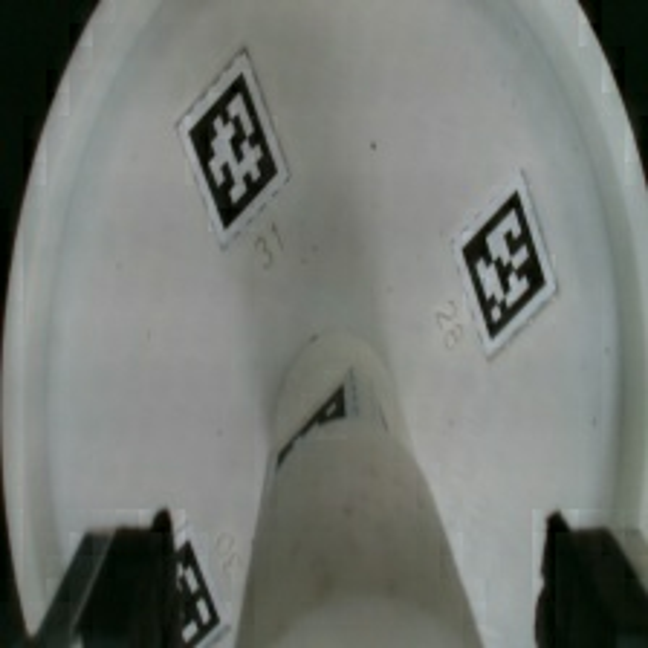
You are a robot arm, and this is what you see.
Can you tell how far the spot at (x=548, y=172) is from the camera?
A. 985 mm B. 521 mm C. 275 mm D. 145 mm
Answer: D
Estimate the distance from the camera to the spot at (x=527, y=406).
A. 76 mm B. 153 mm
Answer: B
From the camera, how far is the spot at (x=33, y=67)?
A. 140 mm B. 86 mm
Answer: A
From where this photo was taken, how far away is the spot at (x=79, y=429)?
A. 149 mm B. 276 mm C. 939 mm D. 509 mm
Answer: A
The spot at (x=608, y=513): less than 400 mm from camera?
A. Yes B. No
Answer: A
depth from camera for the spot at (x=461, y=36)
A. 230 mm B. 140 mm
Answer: B
